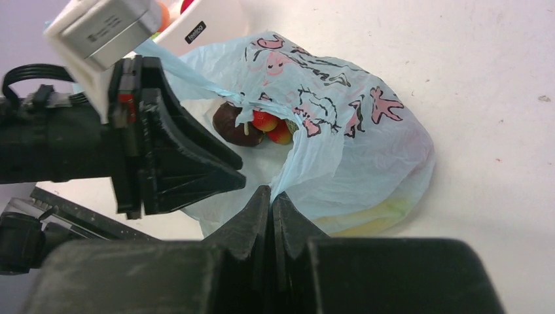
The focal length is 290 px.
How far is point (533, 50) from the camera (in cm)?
36.7
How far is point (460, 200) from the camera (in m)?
0.33
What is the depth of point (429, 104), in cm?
39.1
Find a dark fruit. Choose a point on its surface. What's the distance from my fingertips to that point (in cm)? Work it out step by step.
Where the fingertips would meet: at (269, 191), depth ≈ 14.9 cm
Dark fruit: at (224, 118), depth ≈ 42.4 cm
Forward = object depth − fingertip depth = 42.4 − 14.9 = 27.5 cm
Right of the fingertips ≈ -7.2 cm
Down from the fingertips ≈ -7.6 cm
Distance = √(forward² + right² + down²) = √(27.5² + (-7.2)² + (-7.6)²) = 29.4 cm
